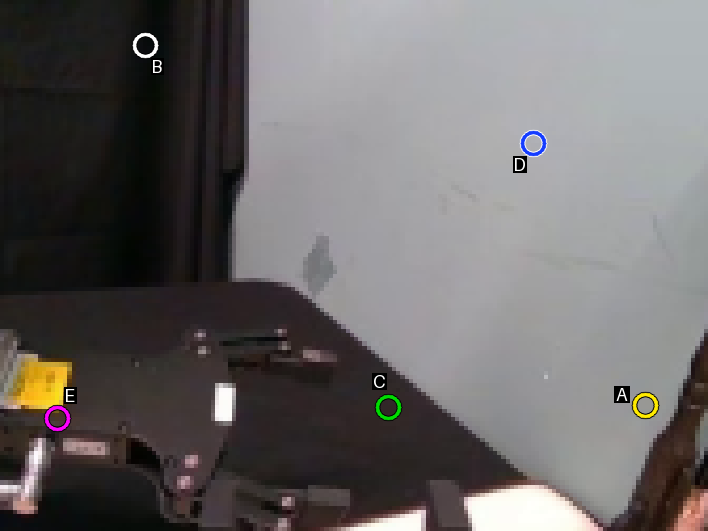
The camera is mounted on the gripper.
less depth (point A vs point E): Point E.
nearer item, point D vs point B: Point D.
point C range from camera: 53.9cm.
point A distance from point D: 19.2cm.
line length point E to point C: 33.0cm.
